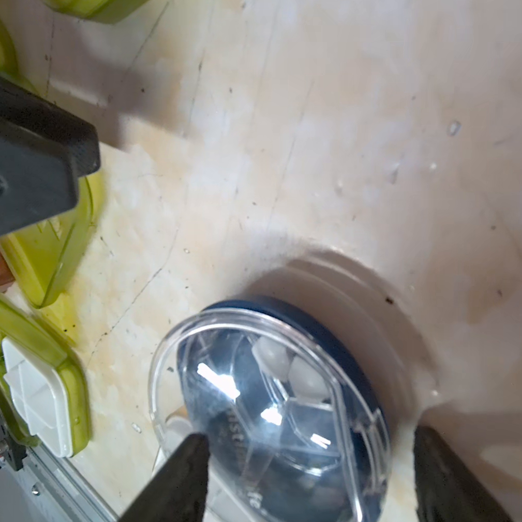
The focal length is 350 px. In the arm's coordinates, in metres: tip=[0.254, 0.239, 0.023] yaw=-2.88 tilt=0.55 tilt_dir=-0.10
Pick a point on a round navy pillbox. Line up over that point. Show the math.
Round navy pillbox: pixel (269, 389)
Spot straight below the gripper: (324, 440)
Gap right in the image ≈ -0.019 m
Gap up in the image ≈ 0.010 m
Image right, in the arm's axes = (cos(yaw), sin(yaw)) = (cos(-2.88), sin(-2.88)) = (-0.966, -0.259)
Image up, in the arm's axes = (-sin(yaw), cos(yaw)) = (0.259, -0.966)
Move = gap right × image right + gap up × image up = -0.019 × (-0.966, -0.259) + 0.010 × (0.259, -0.966) = (0.021, -0.005) m
Target = tip + move = (0.254, 0.239) + (0.021, -0.005) = (0.275, 0.234) m
Distance to move = √(0.021² + (-0.005)²) = 0.022 m
Lined up before moving (within 0.02 m)? 0.022 ≥ 0.02, so no
